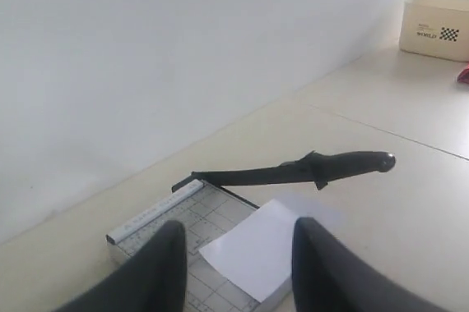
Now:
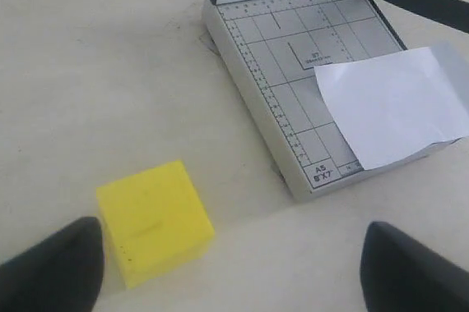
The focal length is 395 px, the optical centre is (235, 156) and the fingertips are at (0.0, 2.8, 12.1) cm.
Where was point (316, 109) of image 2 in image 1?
[211, 277]
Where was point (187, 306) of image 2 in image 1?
out of view
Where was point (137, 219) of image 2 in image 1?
out of view
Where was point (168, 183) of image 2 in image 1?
out of view
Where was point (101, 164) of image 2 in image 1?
out of view
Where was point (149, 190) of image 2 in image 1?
out of view
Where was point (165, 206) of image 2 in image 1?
out of view
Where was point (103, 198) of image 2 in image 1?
out of view
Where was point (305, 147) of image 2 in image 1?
[213, 308]
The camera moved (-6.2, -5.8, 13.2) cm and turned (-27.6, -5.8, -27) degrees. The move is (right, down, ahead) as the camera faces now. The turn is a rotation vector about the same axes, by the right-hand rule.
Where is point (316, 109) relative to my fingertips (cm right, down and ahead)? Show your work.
In image 1: (211, 277)
Lens distortion: small
Corrected for the turn = (211, 277) rotated by (27.6, 5.8, 27) degrees = (244, 75)
Shift in x = 244 - 316 = -72 px
Pixels from centre = 244 - 235 = 9 px
Depth = (focal length · move right - pixels from centre · move ahead) / shift = (395 · (-6.2) - 9 · 13.2) / (-72) = (-2449 - 118.8) / (-72) = -2567.8 / (-72) = 35.7 cm
Right of the camera = (x - centre x) · depth / focal length = (316 - 235) · 35.7 / 395 = 7.3 cm
Down from the camera = (y - centre y) · depth / focal length = (109 - 156) · 35.7 / 395 = -4.2 cm
Offset = (right, down, depth) - fingertips = (7.3, -4.2, 35.7) - (0.0, 2.8, 12.1) = (7.3, -7.0, 23.6) cm
Between the fingers? no
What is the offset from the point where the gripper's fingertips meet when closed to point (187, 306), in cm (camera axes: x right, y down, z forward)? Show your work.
In image 1: out of view, so can't triangulate
Estimated depth ≈ 29.7 cm
Right of the camera = (x - centre x) · depth / focal length = (187 - 235) · 29.7 / 395 = -3.6 cm
Down from the camera = (y - centre y) · depth / focal length = (306 - 156) · 29.7 / 395 = 11.3 cm
Offset = (right, down, depth) - fingertips = (-3.6, 11.3, 29.7) - (0.0, 2.8, 12.1) = (-3.6, 8.5, 17.6) cm
Between the fingers? no
